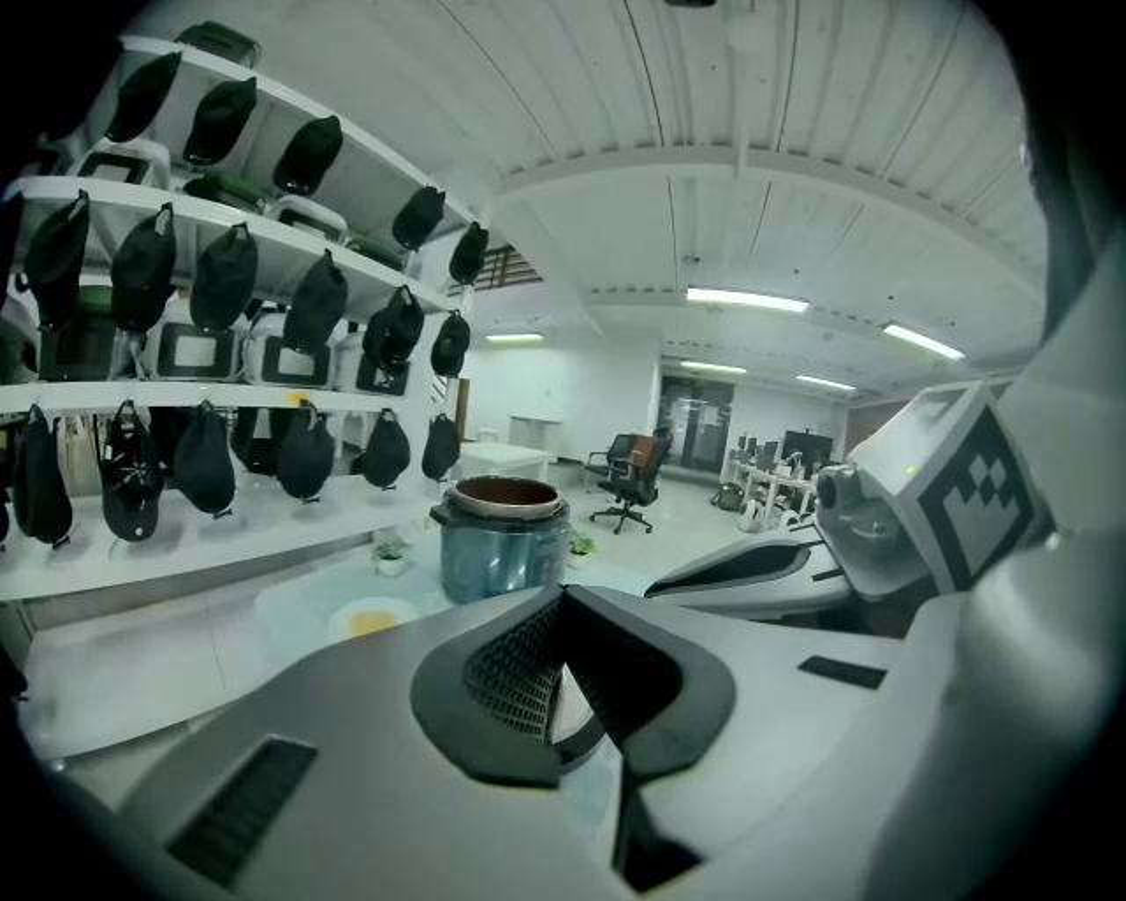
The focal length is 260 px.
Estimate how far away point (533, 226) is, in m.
2.04
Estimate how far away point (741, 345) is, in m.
3.96
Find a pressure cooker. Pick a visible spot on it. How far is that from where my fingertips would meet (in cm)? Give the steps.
Where the fingertips would meet: pixel (578, 577), depth ≈ 11.0 cm
Pressure cooker: pixel (505, 527), depth ≈ 40.3 cm
Ahead = object depth - fingertip depth = 40.3 - 11.0 = 29.3 cm
Right of the fingertips ≈ -9.3 cm
Down from the fingertips ≈ 5.8 cm
Straight-line distance = √(ahead² + right² + down²) = √(29.3² + (-9.3)² + 5.8²) = 31.3 cm
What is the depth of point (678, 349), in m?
4.54
